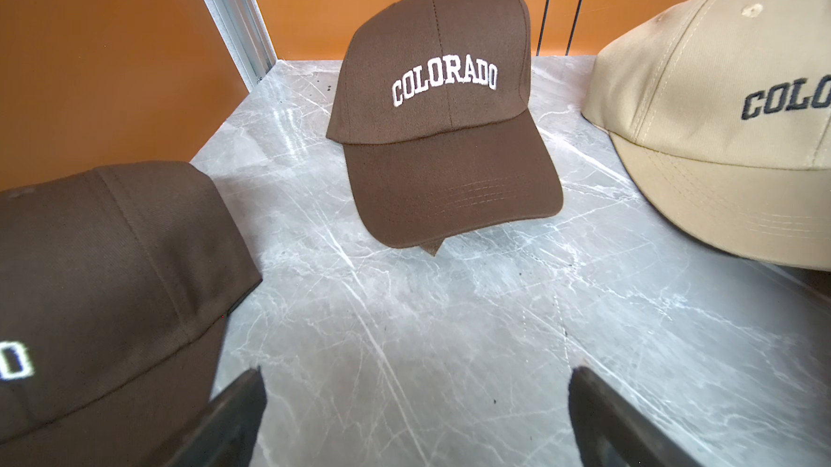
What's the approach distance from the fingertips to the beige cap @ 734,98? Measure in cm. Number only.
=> 15
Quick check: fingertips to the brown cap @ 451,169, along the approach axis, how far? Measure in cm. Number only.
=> 14
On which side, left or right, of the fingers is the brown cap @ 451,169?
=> right
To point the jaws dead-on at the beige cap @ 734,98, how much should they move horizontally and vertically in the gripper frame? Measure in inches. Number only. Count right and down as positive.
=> 8, -2
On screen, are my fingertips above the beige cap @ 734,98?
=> no
